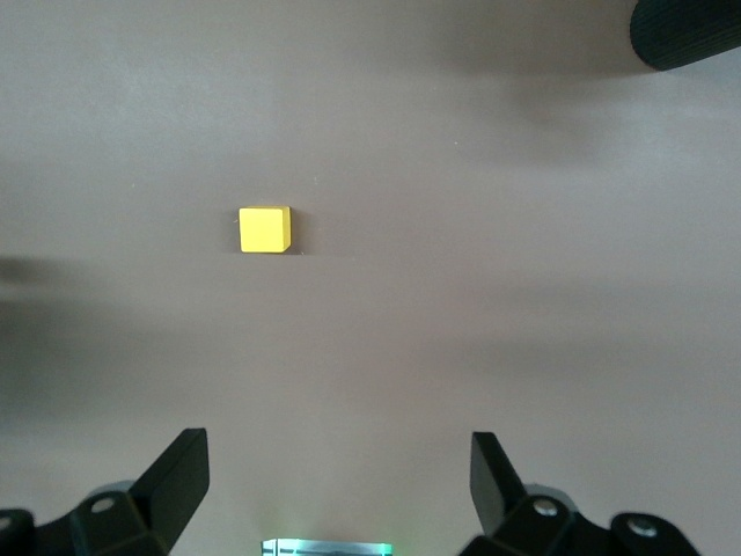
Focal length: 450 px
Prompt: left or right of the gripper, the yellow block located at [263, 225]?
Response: Left, I think.

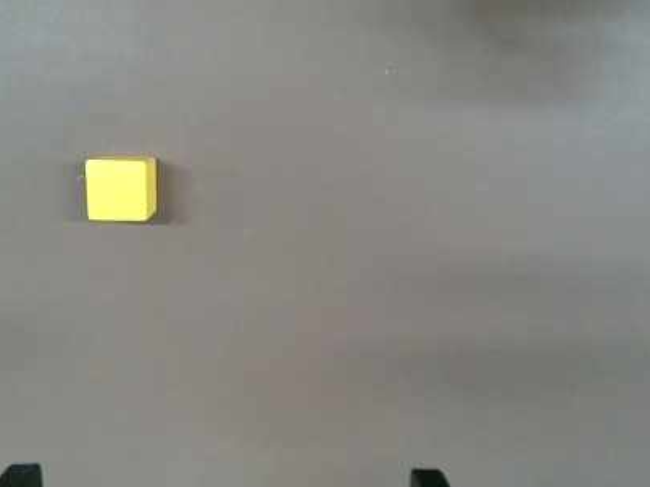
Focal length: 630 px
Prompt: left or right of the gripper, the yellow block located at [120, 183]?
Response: Left, I think.

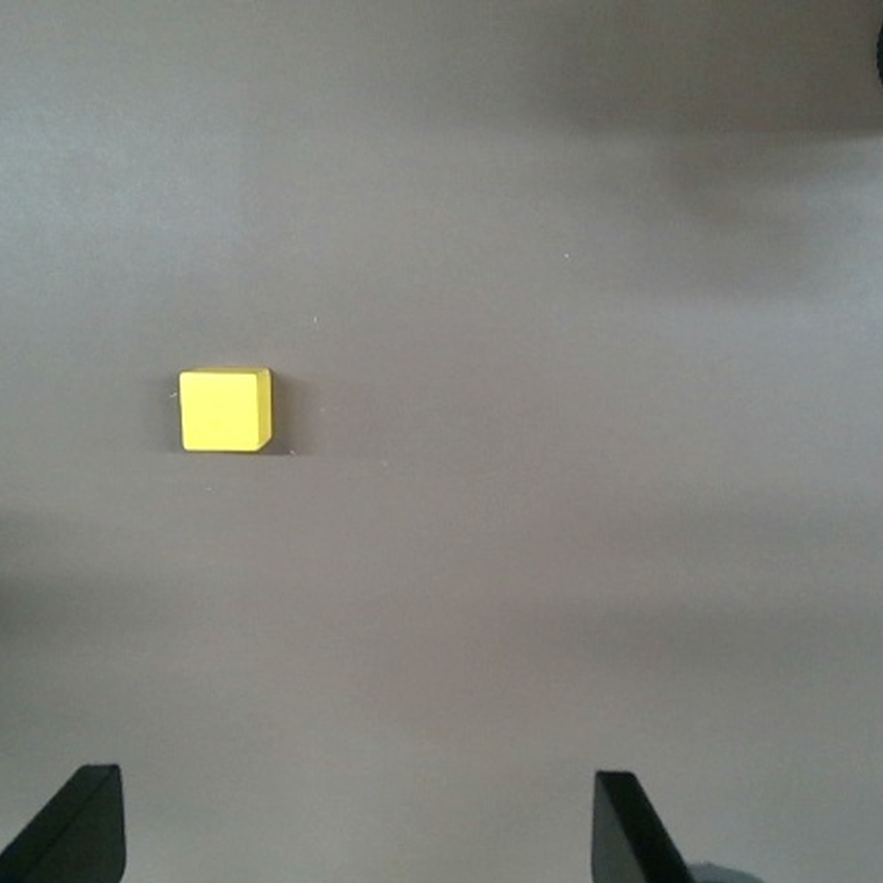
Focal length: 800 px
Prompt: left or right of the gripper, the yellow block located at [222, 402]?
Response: Left, I think.

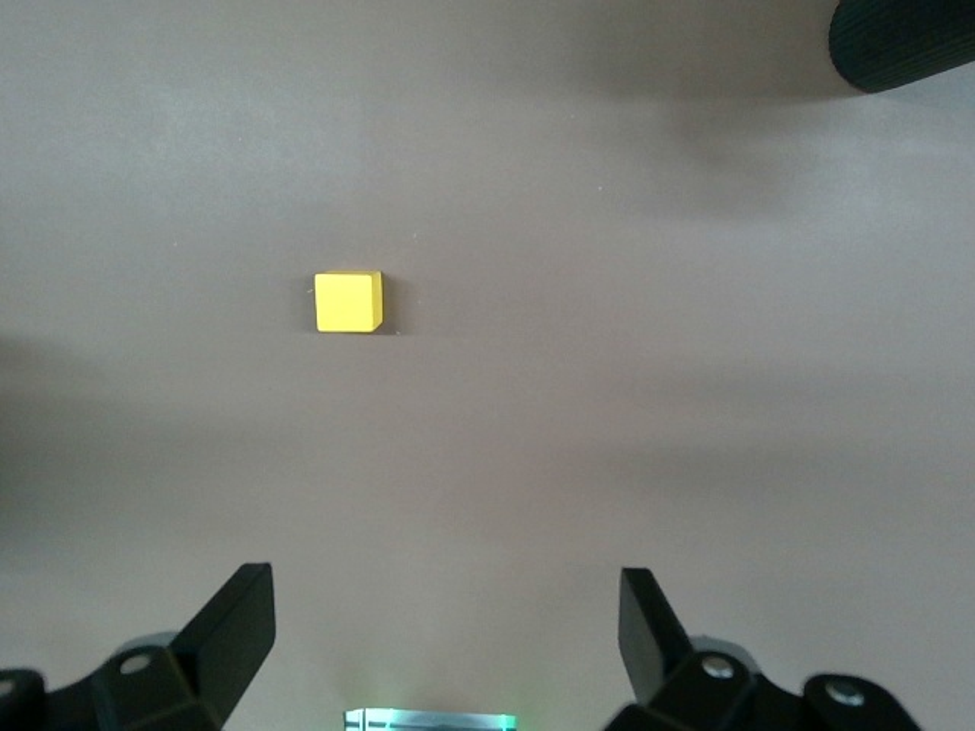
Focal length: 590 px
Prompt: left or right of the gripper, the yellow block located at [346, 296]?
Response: Left, I think.

